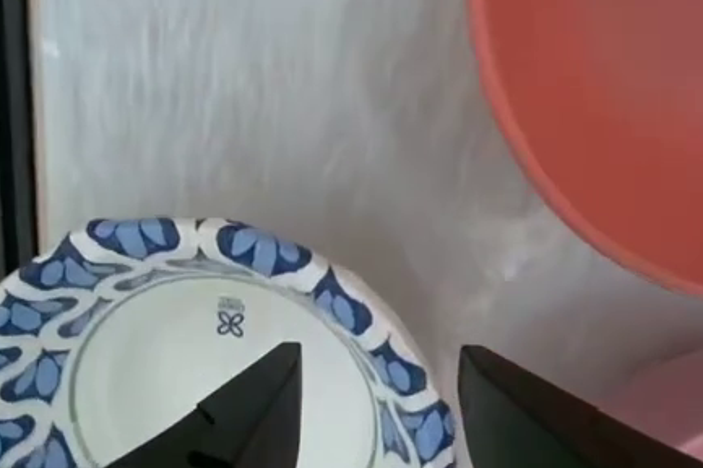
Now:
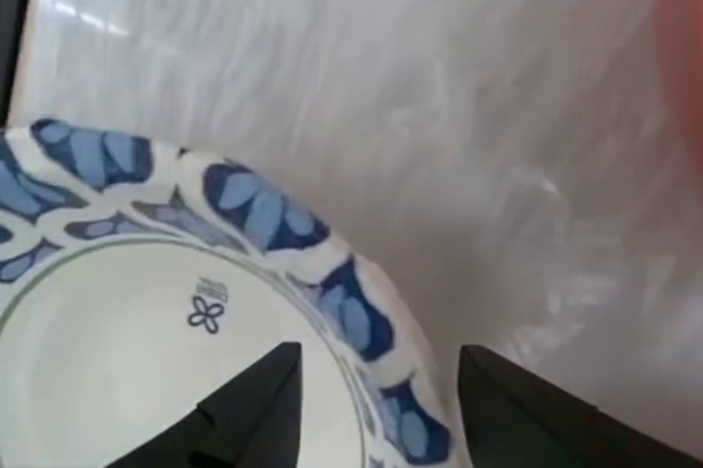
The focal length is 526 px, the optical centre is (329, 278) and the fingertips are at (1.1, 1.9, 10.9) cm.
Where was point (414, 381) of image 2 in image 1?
[391, 341]
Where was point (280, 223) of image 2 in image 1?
[276, 257]
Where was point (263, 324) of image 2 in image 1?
[276, 321]
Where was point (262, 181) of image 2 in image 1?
[258, 230]
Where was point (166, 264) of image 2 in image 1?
[191, 293]
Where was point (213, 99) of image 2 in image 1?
[197, 167]
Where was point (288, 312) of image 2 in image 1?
[292, 308]
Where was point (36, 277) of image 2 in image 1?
[95, 325]
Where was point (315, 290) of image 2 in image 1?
[310, 295]
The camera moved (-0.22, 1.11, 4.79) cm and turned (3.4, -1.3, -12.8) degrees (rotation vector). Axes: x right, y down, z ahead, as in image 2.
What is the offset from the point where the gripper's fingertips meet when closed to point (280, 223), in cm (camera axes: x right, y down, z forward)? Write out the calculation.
Same point in image 1: (276, 257)
Lens distortion: small
With the camera's turn undone = (276, 257) rotated by (-3.4, 1.3, 12.8) degrees = (290, 278)
Parallax in y = 278 - 223 = 55 px
Pixels from centre = 278 - 278 = 0 px
Depth = (focal length * move down - pixels from centre * move ahead) / parallax = (526 * 1.11 - 0 * 4.79) / 55 = (583.86 - 0) / 55 = 583.86 / 55 = 10.6 cm
Right of the camera = (x - centre x) * depth / focal length = (280 - 329) * 10.6 / 526 = -1.0 cm
Down from the camera = (y - centre y) * depth / focal length = (223 - 278) * 10.6 / 526 = -1.1 cm
From the fingertips = (right, down, depth) - fingertips = (-1.0, -1.1, 10.6) - (1.1, 1.9, 10.9) = (-2.1, -3.0, -0.3) cm
Between the fingers? no
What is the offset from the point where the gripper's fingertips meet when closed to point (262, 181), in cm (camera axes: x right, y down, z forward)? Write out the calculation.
Same point in image 1: (258, 230)
Lens distortion: small
With the camera's turn undone = (258, 230) rotated by (-3.4, 1.3, 12.8) degrees = (279, 248)
Parallax in y = 248 - 181 = 67 px
Pixels from centre = 248 - 278 = -30 px
Depth = (focal length * move down - pixels from centre * move ahead) / parallax = (526 * 1.11 - (-30) * 4.79) / 67 = (583.86 - (-143.7)) / 67 = 727.56 / 67 = 10.9 cm
Right of the camera = (x - centre x) * depth / focal length = (262 - 329) * 10.9 / 526 = -1.4 cm
Down from the camera = (y - centre y) * depth / focal length = (181 - 278) * 10.9 / 526 = -2.0 cm
From the fingertips = (right, down, depth) - fingertips = (-1.4, -2.0, 10.9) - (1.1, 1.9, 10.9) = (-2.5, -3.9, 0.0) cm
Between the fingers? no
